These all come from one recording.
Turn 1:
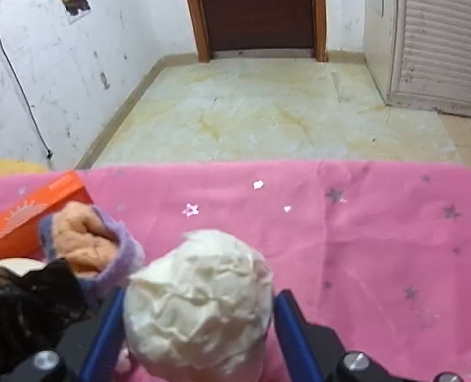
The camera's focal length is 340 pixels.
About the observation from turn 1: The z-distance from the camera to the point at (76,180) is 19.0 cm.
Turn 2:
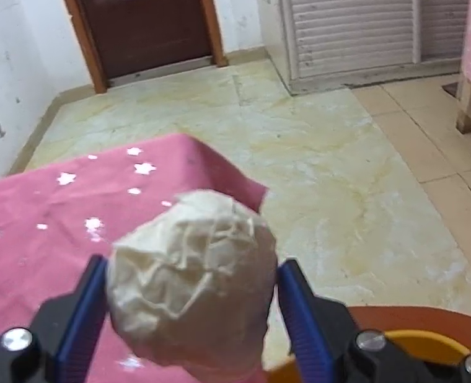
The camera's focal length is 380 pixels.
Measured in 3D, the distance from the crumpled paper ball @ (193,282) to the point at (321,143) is 154.0 cm.
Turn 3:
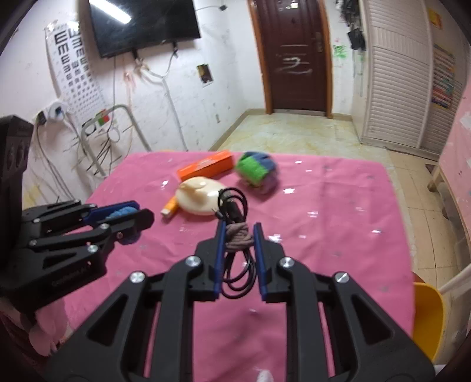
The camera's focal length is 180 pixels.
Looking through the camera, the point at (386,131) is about 128.8 cm away.
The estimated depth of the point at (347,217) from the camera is 18.7 cm.
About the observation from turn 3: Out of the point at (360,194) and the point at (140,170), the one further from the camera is the point at (140,170).
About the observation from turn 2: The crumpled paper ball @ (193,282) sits 9.2 cm from the camera.
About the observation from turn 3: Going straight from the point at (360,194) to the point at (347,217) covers 4.9 cm.
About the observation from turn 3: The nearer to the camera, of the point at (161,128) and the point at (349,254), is the point at (349,254).
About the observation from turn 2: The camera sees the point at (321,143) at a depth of 157.0 cm.
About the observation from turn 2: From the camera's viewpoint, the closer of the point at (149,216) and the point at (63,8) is the point at (149,216).
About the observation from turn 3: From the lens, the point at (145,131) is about 99.5 cm away.
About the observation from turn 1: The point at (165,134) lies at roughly 163.9 cm from the camera.
